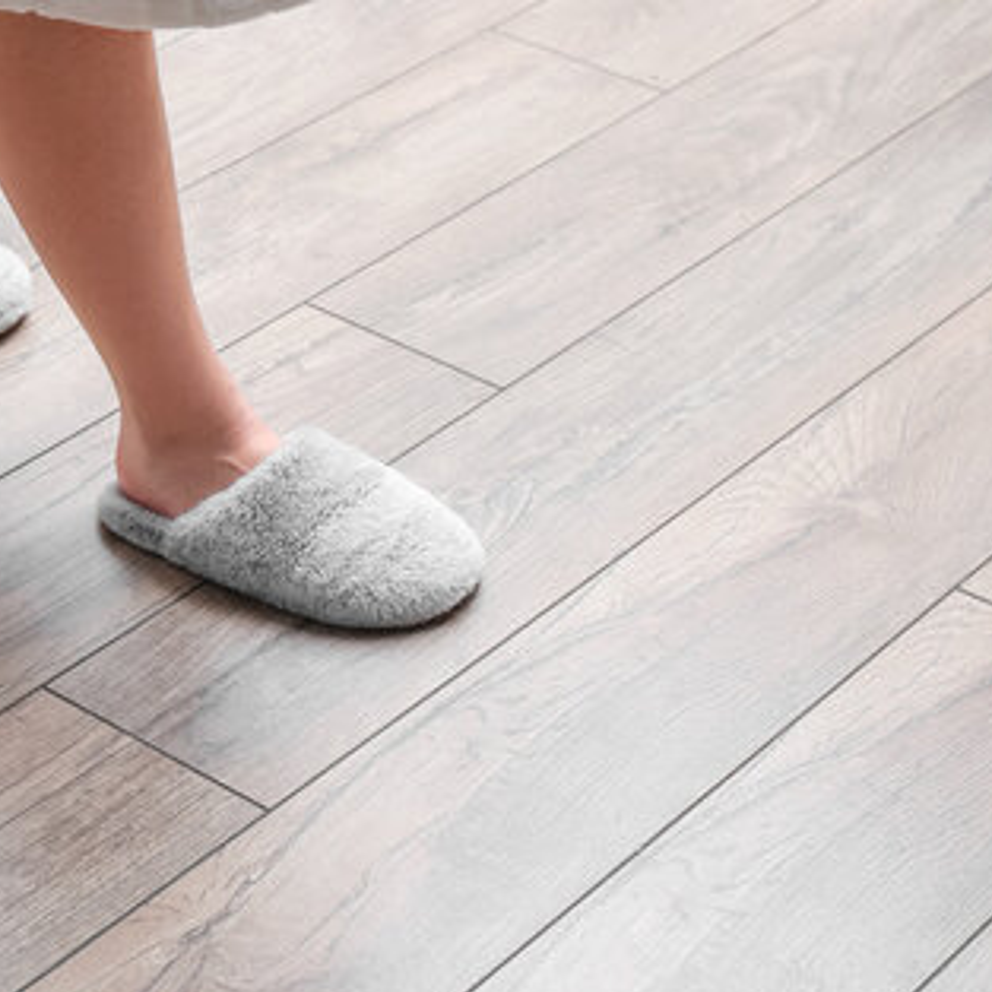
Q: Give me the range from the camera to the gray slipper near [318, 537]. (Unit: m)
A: It's roughly 2.312 m from the lens.
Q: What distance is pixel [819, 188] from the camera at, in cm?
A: Close to 270.6 cm.
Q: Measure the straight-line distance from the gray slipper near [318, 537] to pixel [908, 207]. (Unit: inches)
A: 23.8 in
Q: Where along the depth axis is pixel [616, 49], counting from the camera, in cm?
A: 290.5 cm or so.
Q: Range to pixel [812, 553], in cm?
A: Its depth is about 233.4 cm.
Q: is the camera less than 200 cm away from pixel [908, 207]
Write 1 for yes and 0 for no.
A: 0
